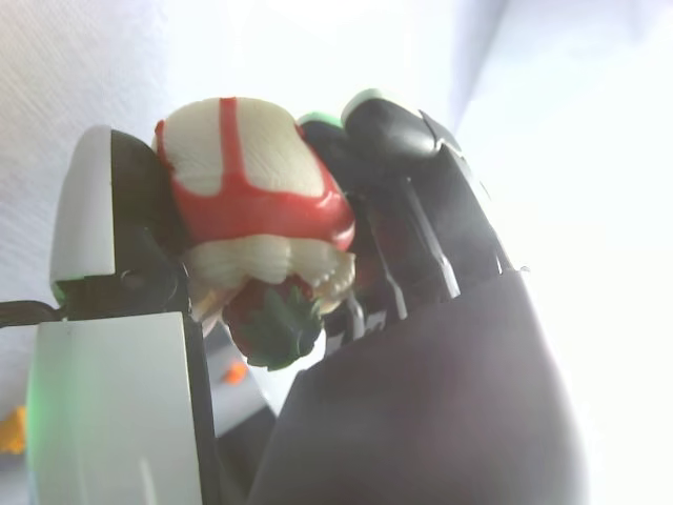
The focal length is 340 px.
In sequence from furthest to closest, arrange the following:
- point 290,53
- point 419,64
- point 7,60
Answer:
point 419,64
point 290,53
point 7,60

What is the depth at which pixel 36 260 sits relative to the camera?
0.16 meters

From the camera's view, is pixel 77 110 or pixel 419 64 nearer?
pixel 77 110

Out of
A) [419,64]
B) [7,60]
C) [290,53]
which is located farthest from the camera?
[419,64]

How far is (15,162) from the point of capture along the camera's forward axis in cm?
12.4

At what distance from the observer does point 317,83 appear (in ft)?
0.60

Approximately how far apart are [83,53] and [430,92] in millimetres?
206

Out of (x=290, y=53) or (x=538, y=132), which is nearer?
(x=290, y=53)

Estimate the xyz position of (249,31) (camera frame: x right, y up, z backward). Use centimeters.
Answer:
(-4.5, 9.7, -14.1)

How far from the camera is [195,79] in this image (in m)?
0.14

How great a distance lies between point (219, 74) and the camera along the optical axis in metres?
0.15

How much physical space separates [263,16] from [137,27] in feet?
0.16

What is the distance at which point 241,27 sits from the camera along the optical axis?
0.14 metres

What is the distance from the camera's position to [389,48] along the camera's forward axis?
0.20 m

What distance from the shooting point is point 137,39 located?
0.12 m

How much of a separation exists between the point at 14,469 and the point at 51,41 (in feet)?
1.31

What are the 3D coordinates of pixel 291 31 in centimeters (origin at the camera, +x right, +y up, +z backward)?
(-3.0, 10.5, -15.2)

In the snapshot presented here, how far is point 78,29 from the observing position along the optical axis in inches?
4.19

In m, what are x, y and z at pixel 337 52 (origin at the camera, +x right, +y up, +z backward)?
(-0.012, 0.110, -0.175)

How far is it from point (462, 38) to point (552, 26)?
53 mm

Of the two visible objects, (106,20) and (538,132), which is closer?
(106,20)

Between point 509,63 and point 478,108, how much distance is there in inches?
1.76

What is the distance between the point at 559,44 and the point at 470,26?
0.183 ft
